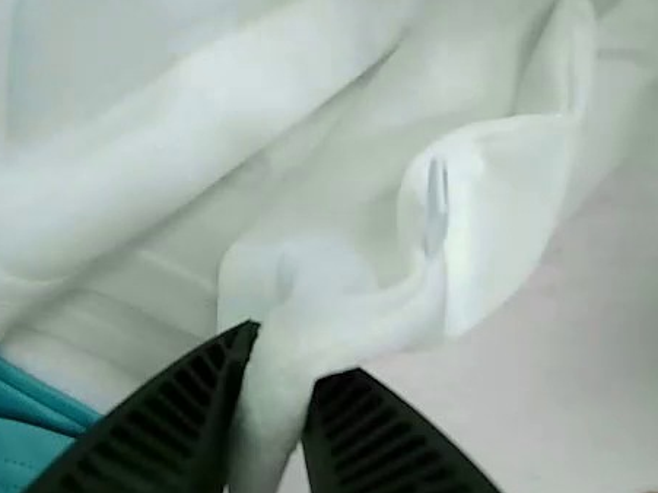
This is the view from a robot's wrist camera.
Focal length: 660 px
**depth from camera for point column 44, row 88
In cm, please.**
15 centimeters

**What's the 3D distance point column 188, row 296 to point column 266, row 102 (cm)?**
6 centimeters

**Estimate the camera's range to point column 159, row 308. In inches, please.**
7 inches

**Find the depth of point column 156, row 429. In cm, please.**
10 centimeters

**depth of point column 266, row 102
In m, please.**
0.16 meters

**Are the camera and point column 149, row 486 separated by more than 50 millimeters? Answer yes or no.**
yes

